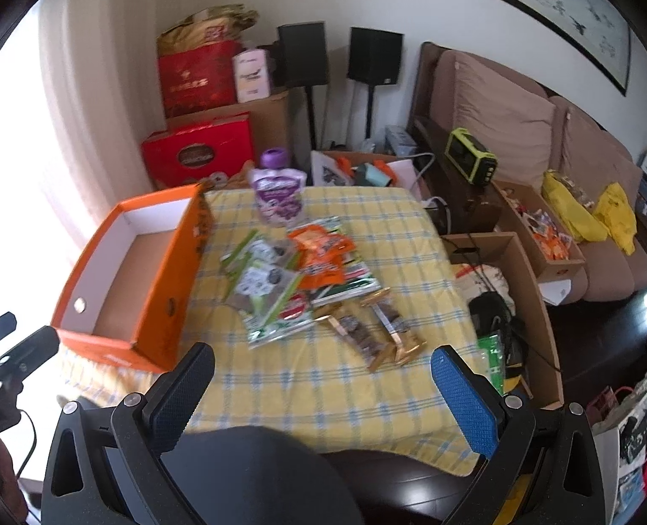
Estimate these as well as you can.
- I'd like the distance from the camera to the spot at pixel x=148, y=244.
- About 357 mm.
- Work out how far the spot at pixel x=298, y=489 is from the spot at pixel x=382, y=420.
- My estimate is 98 mm.
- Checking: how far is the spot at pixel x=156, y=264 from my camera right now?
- It's about 328 mm away.
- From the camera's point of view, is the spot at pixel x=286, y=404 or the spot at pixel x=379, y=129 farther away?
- The spot at pixel x=379, y=129 is the farther one.
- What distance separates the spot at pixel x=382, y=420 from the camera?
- Somewhere near 198 mm.
